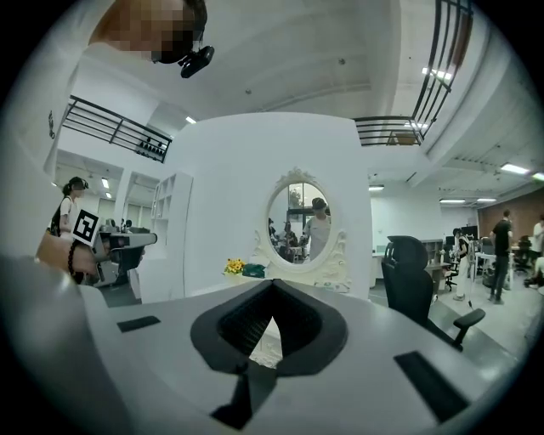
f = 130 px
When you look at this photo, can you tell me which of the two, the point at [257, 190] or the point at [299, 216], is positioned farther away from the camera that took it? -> the point at [257, 190]
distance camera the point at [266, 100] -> 349.7cm
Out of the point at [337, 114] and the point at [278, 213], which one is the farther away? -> the point at [337, 114]
